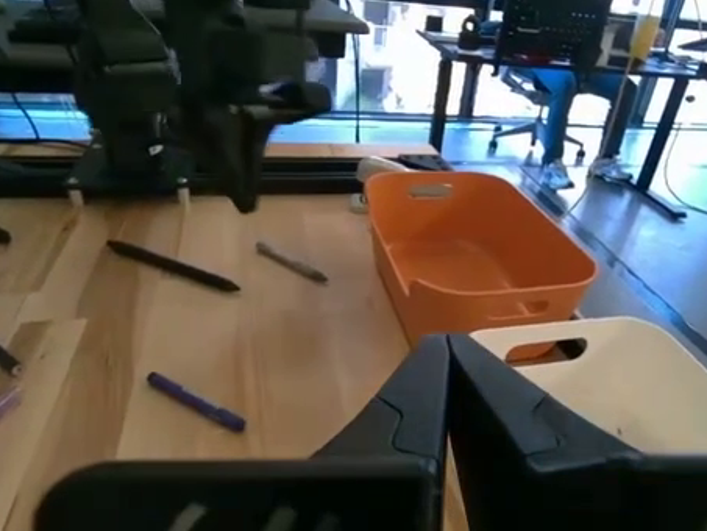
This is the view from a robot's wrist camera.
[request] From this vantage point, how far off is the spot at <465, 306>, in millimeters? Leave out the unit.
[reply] 328
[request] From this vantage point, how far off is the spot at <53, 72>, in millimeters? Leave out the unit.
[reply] 834
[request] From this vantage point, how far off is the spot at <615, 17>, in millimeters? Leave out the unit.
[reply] 2153
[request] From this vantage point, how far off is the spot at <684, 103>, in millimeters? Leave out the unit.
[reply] 2789
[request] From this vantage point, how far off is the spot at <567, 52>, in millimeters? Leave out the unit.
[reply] 2106
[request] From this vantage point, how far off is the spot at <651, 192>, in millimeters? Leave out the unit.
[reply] 2868
